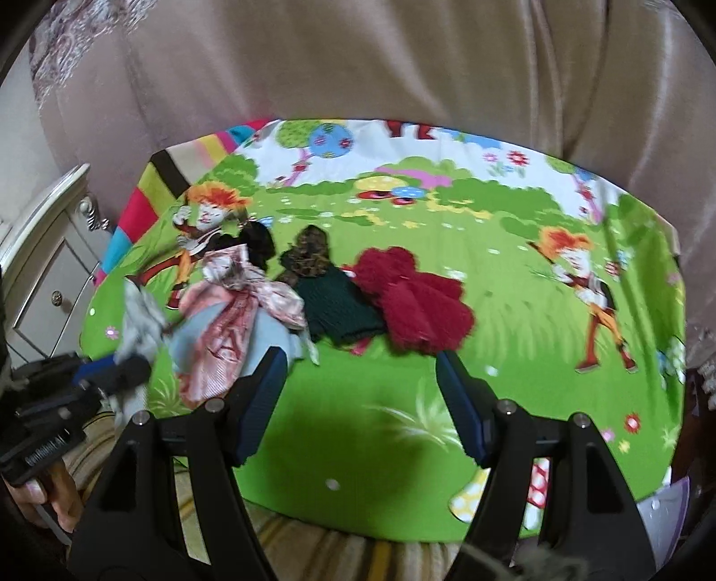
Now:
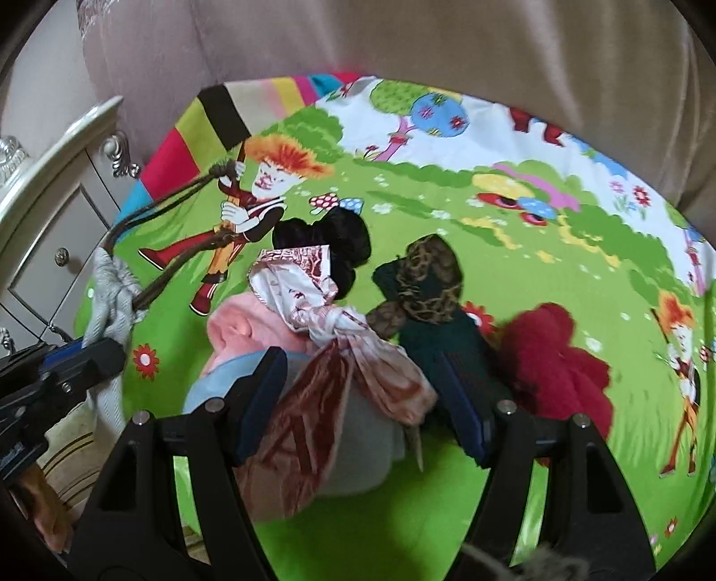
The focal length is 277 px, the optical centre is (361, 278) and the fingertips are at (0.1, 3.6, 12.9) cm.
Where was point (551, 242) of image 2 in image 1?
[417, 213]
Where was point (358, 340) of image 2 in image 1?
[260, 283]
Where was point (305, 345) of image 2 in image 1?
[235, 294]
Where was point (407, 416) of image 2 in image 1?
[291, 318]
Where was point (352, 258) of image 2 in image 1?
[263, 251]
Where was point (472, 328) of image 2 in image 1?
[343, 277]
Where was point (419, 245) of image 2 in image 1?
[301, 233]
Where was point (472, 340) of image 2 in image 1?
[342, 283]
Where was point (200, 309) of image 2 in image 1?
[173, 306]
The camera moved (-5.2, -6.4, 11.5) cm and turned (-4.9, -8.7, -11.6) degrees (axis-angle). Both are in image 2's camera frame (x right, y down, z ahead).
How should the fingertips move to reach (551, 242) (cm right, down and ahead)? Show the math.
In image 1: (417, 213)
Lens distortion: too large to triangulate
Depth by eye ≈ 25.7 cm
Right of the camera ≈ 21.5 cm
Down from the camera ≈ -4.2 cm
Offset = (right, down, depth) - fingertips = (21.5, -4.2, 25.7) - (0.1, 3.6, 12.9) = (21.4, -7.8, 12.8) cm
Between the fingers? no
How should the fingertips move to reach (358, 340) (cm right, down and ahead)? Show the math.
In image 1: (260, 283)
Lens distortion: small
Corrected for the turn = (260, 283) rotated by (4.9, 8.7, 11.6) degrees = (308, 244)
Shift in y = 244 - 340 = -96 px
Pixels from centre = 244 - 278 = -34 px
Depth = (focal length * move down - pixels from centre * move ahead) / shift = (277 * (-6.4) - (-34) * 11.5) / (-96) = (-1772.8 - (-391)) / (-96) = -1381.8 / (-96) = 14.4 cm
Right of the camera = (x - centre x) * depth / focal length = (358 - 361) * 14.4 / 277 = -0.2 cm
Down from the camera = (y - centre y) * depth / focal length = (340 - 278) * 14.4 / 277 = 3.2 cm
Offset = (right, down, depth) - fingertips = (-0.2, 3.2, 14.4) - (0.1, 3.6, 12.9) = (-0.3, -0.4, 1.5) cm
Between the fingers? no
